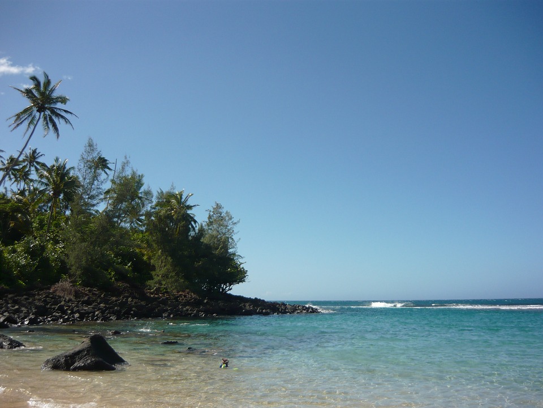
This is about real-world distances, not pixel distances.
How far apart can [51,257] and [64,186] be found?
12109 mm

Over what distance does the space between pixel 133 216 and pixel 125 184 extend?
1123 cm

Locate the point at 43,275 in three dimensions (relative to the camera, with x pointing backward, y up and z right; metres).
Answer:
(-33.81, -5.82, -18.65)

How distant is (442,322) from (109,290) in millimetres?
28955

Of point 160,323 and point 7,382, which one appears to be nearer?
point 7,382

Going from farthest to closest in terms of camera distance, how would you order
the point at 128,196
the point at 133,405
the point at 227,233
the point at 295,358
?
the point at 227,233
the point at 128,196
the point at 295,358
the point at 133,405

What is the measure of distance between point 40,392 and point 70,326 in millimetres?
17011

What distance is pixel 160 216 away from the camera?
42906mm

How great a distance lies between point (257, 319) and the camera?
36906 millimetres

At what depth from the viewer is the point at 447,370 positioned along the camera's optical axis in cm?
1261

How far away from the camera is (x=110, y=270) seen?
38562 mm

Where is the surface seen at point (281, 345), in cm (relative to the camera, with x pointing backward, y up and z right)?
(-1819, -624, 44)

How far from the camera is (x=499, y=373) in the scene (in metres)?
12.3

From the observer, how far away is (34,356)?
12555 mm

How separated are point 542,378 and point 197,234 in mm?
36349

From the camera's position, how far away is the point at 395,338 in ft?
72.0

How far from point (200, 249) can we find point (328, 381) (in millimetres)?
34127

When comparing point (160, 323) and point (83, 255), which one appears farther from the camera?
point (83, 255)

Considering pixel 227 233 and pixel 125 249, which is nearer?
pixel 125 249

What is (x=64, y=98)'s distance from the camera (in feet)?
118

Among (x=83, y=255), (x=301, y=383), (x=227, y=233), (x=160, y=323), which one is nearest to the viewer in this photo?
(x=301, y=383)

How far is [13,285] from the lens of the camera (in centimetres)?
2972

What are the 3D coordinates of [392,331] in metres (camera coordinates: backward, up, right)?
(-25.89, -8.00, 7.58)
